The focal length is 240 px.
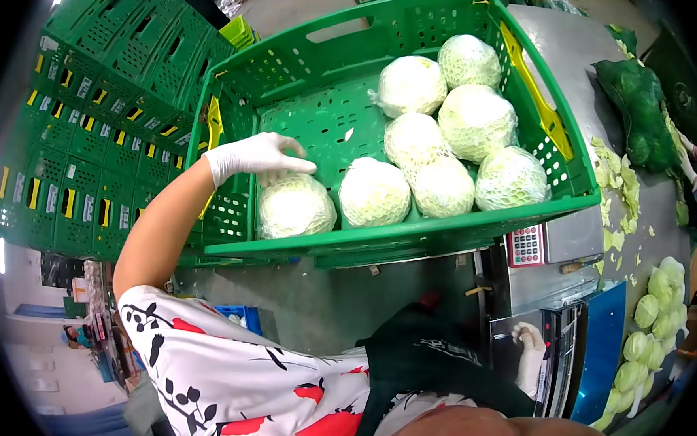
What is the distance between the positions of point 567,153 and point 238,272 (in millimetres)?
1900

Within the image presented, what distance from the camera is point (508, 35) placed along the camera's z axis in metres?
0.250

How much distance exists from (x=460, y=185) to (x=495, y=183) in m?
0.052

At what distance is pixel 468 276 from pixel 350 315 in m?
0.751

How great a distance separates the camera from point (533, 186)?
0.861 feet

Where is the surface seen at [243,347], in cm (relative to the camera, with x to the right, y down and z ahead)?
(-10.8, 13.4, 21.0)

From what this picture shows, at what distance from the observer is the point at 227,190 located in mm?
466

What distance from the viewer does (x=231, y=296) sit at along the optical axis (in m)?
1.636

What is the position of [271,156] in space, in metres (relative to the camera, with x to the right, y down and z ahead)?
(-0.101, -0.080, 0.302)

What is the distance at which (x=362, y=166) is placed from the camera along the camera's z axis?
37.4 cm

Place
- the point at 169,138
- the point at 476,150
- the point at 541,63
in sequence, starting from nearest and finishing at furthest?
the point at 541,63
the point at 476,150
the point at 169,138

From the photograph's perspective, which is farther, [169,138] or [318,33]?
[169,138]

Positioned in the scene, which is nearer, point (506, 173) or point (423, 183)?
point (506, 173)

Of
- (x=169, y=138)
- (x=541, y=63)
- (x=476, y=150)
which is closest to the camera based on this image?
(x=541, y=63)

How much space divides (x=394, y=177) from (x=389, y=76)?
0.184 metres

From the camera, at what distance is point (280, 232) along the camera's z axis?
0.367 meters

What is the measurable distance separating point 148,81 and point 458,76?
3.264 feet

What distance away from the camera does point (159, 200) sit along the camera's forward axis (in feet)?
0.727

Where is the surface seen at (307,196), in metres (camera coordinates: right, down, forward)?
(-0.063, -0.033, 0.375)

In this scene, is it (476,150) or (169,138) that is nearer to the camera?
(476,150)

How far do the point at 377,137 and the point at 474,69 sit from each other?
0.787ft

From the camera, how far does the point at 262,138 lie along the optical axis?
0.309m

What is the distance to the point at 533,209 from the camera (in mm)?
192
